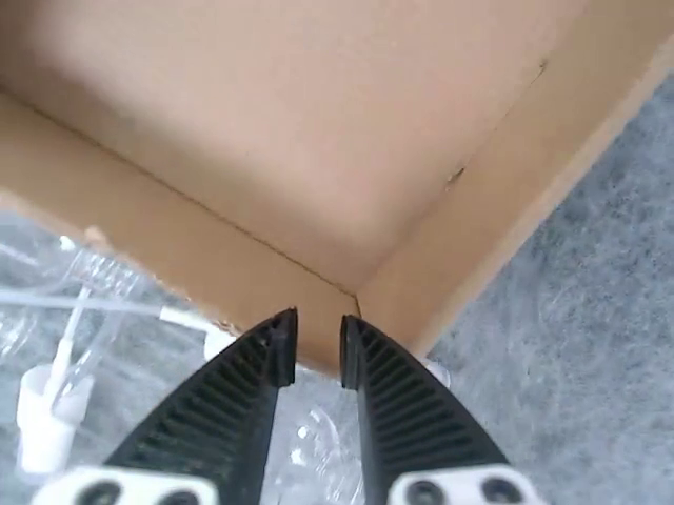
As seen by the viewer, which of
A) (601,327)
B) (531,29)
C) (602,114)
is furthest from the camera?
(601,327)

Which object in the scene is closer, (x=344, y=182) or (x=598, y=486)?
(x=344, y=182)

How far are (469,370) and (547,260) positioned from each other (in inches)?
2.06

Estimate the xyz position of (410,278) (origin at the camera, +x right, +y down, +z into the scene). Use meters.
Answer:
(0.021, 0.008, 0.157)

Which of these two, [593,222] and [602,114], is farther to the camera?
[593,222]

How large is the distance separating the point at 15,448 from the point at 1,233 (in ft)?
0.307

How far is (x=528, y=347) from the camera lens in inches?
7.32

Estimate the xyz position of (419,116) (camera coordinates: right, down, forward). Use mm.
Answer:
(24, -45, 157)

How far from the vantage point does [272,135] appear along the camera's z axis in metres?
0.158

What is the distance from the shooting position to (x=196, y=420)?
93 mm

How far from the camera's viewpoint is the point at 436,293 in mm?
140

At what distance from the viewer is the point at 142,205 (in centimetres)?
14.9

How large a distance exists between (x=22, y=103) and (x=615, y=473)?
269 millimetres

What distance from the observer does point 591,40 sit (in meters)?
0.136

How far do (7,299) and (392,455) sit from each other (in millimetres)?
156

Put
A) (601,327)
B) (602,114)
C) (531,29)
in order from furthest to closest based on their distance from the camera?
(601,327), (531,29), (602,114)

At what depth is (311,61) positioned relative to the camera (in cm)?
15.1

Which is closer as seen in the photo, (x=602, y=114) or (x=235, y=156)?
(x=602, y=114)

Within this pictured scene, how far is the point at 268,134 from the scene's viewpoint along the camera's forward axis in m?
0.157

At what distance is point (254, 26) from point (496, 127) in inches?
3.31

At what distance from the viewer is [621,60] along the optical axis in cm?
12.1

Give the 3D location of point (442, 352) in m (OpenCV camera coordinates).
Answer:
(0.037, 0.039, 0.185)

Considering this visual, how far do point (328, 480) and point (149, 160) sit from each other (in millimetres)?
146
